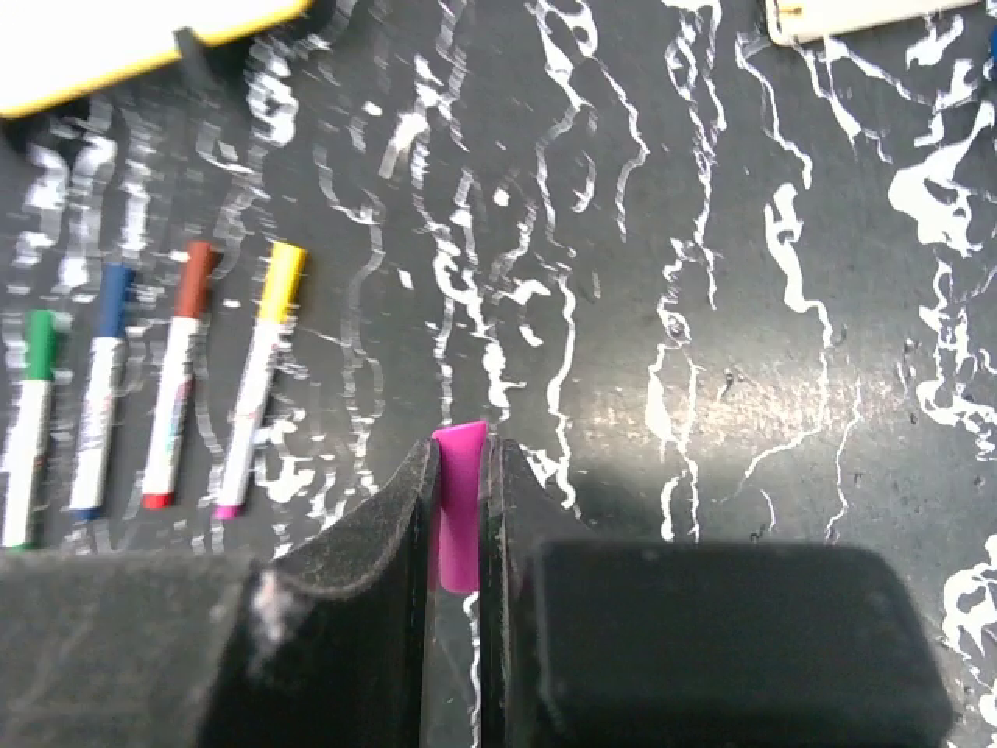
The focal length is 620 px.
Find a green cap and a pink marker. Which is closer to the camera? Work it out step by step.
Green cap: pixel (42, 320), depth ≈ 35.4 cm
Pink marker: pixel (461, 443), depth ≈ 14.1 cm
Comparison: 14.1 < 35.4
Answer: pink marker
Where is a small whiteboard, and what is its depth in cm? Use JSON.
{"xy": [67, 47], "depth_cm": 33.5}
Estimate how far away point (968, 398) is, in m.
0.22
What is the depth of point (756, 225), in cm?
25.0
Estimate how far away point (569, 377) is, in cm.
26.5
